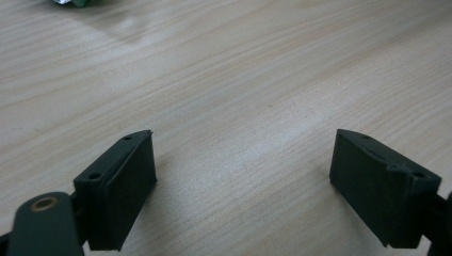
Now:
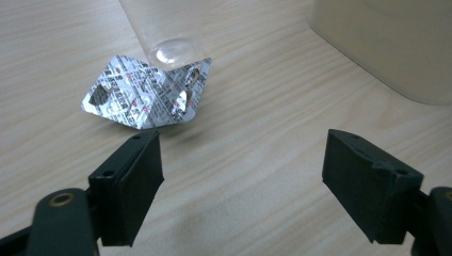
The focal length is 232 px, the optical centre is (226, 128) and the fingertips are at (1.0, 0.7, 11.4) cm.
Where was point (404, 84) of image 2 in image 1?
out of view
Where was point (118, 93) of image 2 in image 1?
out of view
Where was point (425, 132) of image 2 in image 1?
[346, 9]
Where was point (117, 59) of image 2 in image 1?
out of view
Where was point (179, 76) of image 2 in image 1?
out of view
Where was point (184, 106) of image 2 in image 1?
out of view
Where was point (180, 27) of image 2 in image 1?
out of view
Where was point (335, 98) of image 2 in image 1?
out of view
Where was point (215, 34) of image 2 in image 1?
out of view
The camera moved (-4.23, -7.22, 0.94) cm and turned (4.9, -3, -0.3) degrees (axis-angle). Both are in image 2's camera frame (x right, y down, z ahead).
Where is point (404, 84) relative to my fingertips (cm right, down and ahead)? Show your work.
In image 1: out of view, so can't triangulate
Depth ≈ 16.7 cm
Right of the camera ≈ 13.0 cm
Down from the camera ≈ -3.2 cm
From the fingertips = (right, down, depth) − fingertips = (13.0, -3.2, 16.7) − (1.0, 0.7, 11.4) = (12.0, -3.9, 5.3) cm
Between the fingers? no
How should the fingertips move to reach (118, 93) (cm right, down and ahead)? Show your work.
In image 1: out of view, so can't triangulate
Depth ≈ 16.1 cm
Right of the camera = (x − centre x) × depth / focal length = (118 − 226) × 16.1 / 232 = -7.5 cm
Down from the camera = (y − centre y) × depth / focal length = (93 − 128) × 16.1 / 232 = -2.4 cm
From the fingertips = (right, down, depth) − fingertips = (-7.5, -2.4, 16.1) − (1.0, 0.7, 11.4) = (-8.5, -3.1, 4.7) cm
Between the fingers? no
